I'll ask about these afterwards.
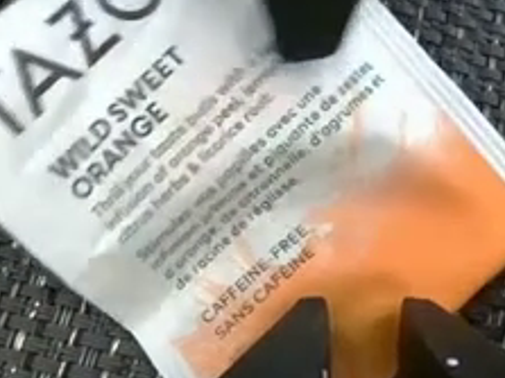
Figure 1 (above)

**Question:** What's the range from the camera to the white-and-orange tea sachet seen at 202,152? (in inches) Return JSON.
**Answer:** {"result_in": 4.1}

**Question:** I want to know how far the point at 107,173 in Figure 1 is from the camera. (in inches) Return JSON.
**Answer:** {"result_in": 4.1}

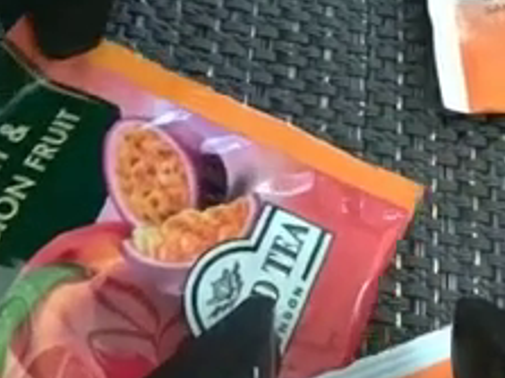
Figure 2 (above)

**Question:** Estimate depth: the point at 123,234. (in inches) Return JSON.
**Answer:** {"result_in": 4.3}

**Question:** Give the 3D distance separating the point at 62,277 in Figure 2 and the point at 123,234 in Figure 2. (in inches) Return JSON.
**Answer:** {"result_in": 0.4}

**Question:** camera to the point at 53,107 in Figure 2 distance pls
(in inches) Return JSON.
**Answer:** {"result_in": 4.6}

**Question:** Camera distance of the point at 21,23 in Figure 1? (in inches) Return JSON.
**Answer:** {"result_in": 4.1}

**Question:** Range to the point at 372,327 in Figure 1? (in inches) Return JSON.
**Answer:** {"result_in": 3.9}

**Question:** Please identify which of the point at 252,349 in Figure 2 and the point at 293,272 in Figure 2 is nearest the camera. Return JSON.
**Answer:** {"result": "point at 252,349 in Figure 2"}

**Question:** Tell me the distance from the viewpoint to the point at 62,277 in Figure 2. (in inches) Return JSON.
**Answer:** {"result_in": 4.2}

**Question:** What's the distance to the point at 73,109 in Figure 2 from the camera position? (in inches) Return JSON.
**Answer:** {"result_in": 4.6}

